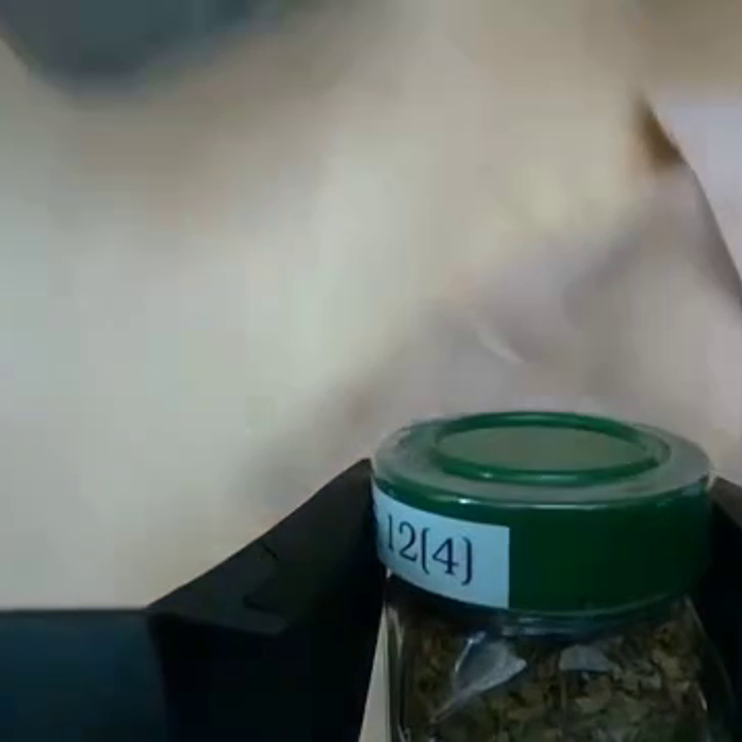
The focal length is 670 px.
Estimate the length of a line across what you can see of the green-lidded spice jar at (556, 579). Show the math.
True size: about 3.9 cm
Edges: (389, 592), (703, 569)
Size in pixels = sqrt((703 - 389)^2 + (592 - 569)^2) = 315 px
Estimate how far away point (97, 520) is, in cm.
17.3
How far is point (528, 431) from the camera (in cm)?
10.1
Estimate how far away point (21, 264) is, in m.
0.18
